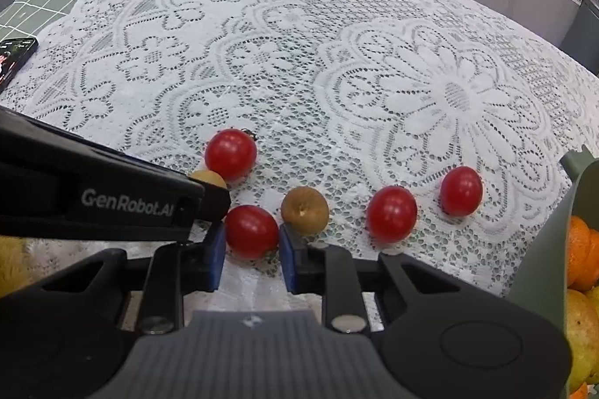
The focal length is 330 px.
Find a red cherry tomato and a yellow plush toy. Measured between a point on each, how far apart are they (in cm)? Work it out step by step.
Red cherry tomato: at (252, 228), depth: about 14.7 cm
Yellow plush toy: at (3, 265), depth: about 16.3 cm
Gap across the image: about 17.2 cm
Depth gap = 16.3 - 14.7 = 1.6 cm
Distance = sqrt(gap across the image^2 + depth gap^2) = sqrt(17.2^2 + 1.6^2) = 17.3 cm
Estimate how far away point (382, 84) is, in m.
0.26
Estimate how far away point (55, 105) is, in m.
0.25
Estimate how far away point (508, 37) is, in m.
0.33
